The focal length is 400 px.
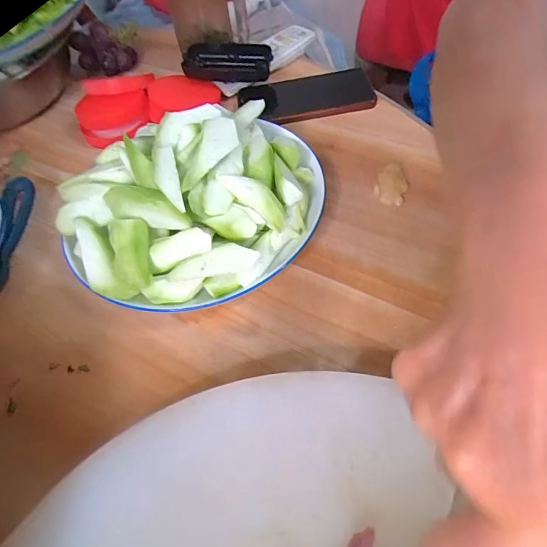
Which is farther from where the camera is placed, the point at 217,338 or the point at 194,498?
the point at 217,338

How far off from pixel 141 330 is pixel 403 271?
0.745 ft

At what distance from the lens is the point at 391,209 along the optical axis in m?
0.381

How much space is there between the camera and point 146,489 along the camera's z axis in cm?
24.0

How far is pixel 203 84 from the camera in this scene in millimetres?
504

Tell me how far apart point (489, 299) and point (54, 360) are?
1.061ft

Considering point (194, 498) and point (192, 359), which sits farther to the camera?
point (192, 359)

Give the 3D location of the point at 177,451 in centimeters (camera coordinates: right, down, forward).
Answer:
(-6.0, 11.0, 25.1)

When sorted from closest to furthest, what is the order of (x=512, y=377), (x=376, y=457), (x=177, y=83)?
(x=512, y=377) → (x=376, y=457) → (x=177, y=83)

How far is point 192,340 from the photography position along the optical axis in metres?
0.330

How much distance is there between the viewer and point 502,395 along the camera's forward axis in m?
0.136

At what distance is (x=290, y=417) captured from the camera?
0.841ft

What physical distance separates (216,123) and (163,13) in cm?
58.1

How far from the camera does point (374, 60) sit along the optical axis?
4.552ft

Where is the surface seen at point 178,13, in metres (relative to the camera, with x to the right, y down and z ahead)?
(-0.126, -0.346, 0.538)

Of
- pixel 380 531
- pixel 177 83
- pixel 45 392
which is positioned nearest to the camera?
pixel 380 531

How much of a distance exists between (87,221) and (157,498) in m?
0.224

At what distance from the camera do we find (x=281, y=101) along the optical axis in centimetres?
53.0

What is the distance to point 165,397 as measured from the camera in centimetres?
30.3

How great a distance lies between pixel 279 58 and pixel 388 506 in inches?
19.98

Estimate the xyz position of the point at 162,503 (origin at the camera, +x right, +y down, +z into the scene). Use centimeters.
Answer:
(-6.4, 13.3, 23.5)

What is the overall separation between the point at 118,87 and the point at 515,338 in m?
0.505

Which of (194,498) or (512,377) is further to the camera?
(194,498)
